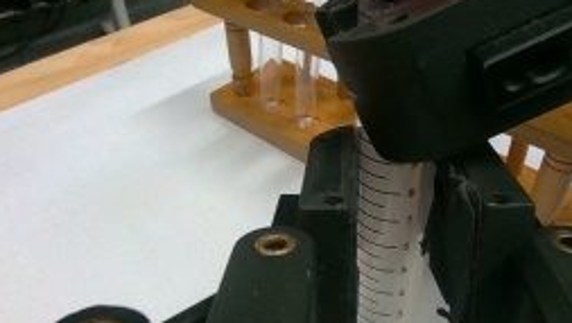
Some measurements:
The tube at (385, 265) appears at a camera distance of 10 centimetres.
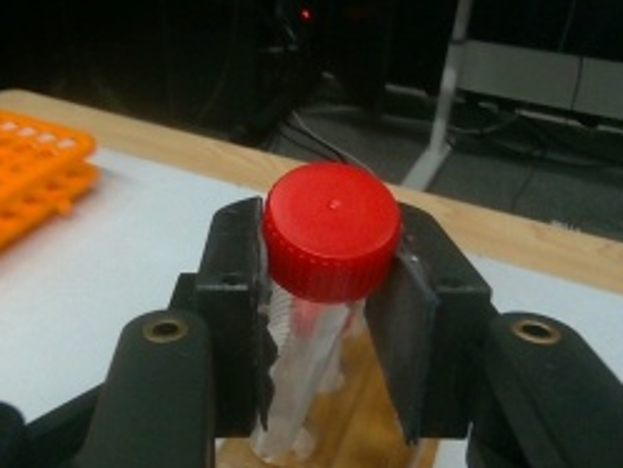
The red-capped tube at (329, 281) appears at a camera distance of 8 centimetres.
